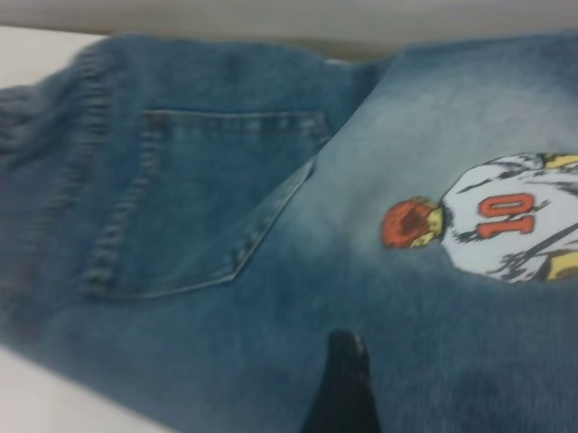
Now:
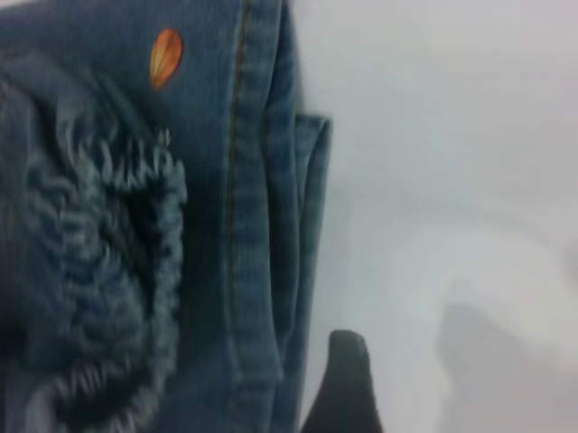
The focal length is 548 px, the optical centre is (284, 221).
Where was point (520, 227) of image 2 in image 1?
out of view
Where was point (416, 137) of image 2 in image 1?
out of view
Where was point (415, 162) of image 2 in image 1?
out of view
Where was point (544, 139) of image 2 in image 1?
out of view
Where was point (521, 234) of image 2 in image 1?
out of view
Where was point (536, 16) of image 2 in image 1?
out of view
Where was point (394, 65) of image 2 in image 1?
out of view
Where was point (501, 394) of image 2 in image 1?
out of view
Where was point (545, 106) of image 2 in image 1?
out of view
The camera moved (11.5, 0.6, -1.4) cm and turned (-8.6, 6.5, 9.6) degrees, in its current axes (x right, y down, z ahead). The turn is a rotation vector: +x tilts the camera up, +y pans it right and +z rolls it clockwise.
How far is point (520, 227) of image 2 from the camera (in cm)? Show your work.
Match in image 1: out of view, so can't triangulate
Estimated depth ≈ 21.5 cm
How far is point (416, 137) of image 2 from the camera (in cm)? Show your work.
Match in image 1: out of view, so can't triangulate
Estimated depth ≈ 23.7 cm
